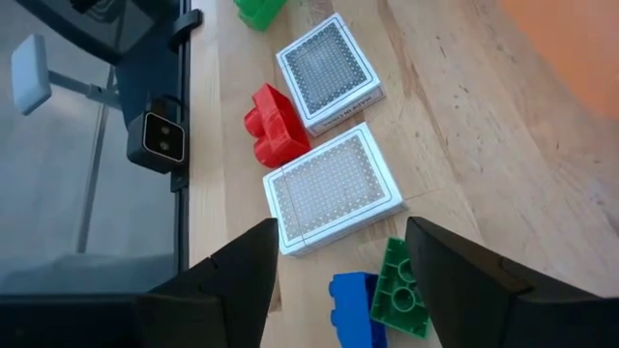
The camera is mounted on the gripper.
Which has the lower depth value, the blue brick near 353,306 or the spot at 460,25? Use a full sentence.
Between the blue brick near 353,306 and the spot at 460,25, the one more in the foreground is the blue brick near 353,306.

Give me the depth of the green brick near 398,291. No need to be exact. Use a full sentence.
From the lens, the green brick near 398,291 is about 0.17 m away.

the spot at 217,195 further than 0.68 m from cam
no

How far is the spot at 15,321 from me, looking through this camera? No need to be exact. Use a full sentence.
The distance from the camera to the spot at 15,321 is 0.03 m.

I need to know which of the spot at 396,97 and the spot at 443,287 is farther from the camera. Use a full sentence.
Given the spot at 396,97 and the spot at 443,287, the farther one from the lens is the spot at 396,97.

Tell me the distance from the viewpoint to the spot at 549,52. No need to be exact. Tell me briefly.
The depth of the spot at 549,52 is 0.20 m.

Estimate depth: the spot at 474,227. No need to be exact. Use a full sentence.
The camera sees the spot at 474,227 at a depth of 0.18 m.

